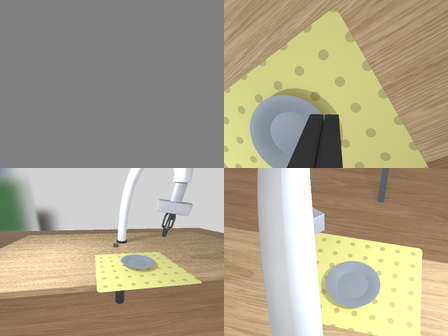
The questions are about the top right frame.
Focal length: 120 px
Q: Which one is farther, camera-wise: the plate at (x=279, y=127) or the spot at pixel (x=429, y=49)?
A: plate at (x=279, y=127)
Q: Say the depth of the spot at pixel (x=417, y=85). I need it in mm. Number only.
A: 203
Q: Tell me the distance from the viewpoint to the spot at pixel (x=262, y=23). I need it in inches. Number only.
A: 9.0
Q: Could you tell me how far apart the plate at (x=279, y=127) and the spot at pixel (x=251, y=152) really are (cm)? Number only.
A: 11.3
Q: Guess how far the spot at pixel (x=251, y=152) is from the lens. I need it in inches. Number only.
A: 11.6
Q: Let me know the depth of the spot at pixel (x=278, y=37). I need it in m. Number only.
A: 0.228
